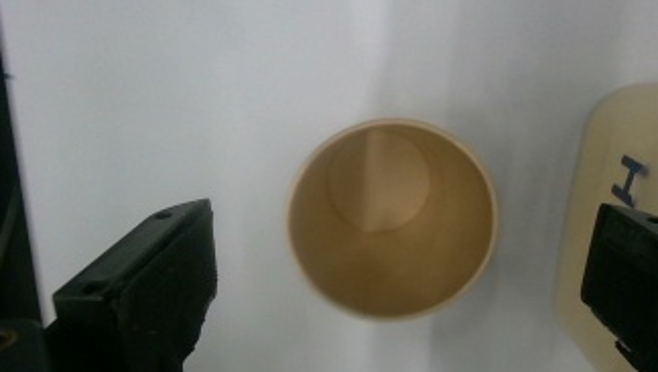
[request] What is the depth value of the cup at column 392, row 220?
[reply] Its depth is about 23.3 centimeters.
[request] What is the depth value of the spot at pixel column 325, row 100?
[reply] Its depth is about 22.4 centimeters.
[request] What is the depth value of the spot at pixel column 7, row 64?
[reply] Its depth is about 23.2 centimeters.
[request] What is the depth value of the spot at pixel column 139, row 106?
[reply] Its depth is about 23.2 centimeters.
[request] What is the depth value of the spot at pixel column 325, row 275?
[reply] Its depth is about 17.2 centimeters.
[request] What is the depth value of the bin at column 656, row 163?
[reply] Its depth is about 15.7 centimeters.
